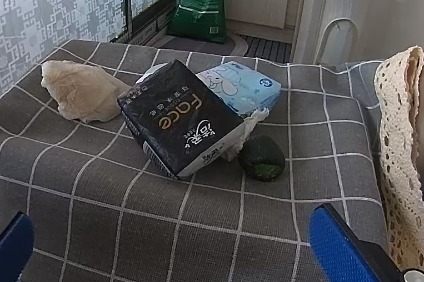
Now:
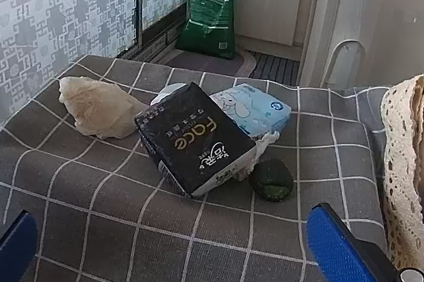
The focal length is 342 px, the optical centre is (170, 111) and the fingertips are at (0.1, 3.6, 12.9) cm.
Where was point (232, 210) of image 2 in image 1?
[221, 190]
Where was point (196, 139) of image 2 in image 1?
[181, 117]
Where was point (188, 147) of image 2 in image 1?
[173, 126]
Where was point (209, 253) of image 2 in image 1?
[197, 236]
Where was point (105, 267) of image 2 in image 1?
[90, 255]
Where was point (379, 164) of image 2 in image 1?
[374, 140]
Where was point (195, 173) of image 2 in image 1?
[181, 153]
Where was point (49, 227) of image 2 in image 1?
[32, 215]
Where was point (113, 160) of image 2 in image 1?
[98, 143]
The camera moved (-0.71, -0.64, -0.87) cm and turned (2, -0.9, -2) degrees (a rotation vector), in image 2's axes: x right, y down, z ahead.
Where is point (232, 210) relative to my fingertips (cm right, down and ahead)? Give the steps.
In image 1: (221, 190)
Lens distortion: small
Corrected for the turn = (221, 190) rotated by (-2, 0.9, 2) degrees = (224, 205)
Disparity in x = 224 − 232 = -8 px, too small to triangulate
Estimated depth ≈ 21.2 cm
Right of the camera ≈ 4.0 cm
Down from the camera ≈ 6.4 cm
From the fingertips = (right, down, depth) − fingertips = (4.0, 6.4, 21.2) − (0.1, 3.6, 12.9) = (3.9, 2.8, 8.3) cm
Between the fingers? no
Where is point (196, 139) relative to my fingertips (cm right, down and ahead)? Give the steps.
In image 1: (181, 117)
Lens distortion: small
Corrected for the turn = (181, 117) rotated by (-2, 0.9, 2) degrees = (186, 129)
Disparity in x = 186 − 196 = -10 px
Pixels from centre = 186 − 170 = 16 px
Depth = (focal length × move right − pixels from centre × move ahead) ÷ disparity = (342 × (-0.71) − 16 × (-0.87)) ÷ (-10) = (-242.82 − (-13.92)) ÷ (-10) = -228.9 ÷ (-10) = 22.9 cm
Right of the camera = (x − centre x) × depth ÷ focal length = (196 − 170) × 22.9 ÷ 342 = 1.7 cm
Down from the camera = (y − centre y) × depth ÷ focal length = (139 − 111) × 22.9 ÷ 342 = 1.9 cm
From the fingertips = (right, down, depth) − fingertips = (1.7, 1.9, 22.9) − (0.1, 3.6, 12.9) = (1.6, -1.7, 10.0) cm
Between the fingers? no
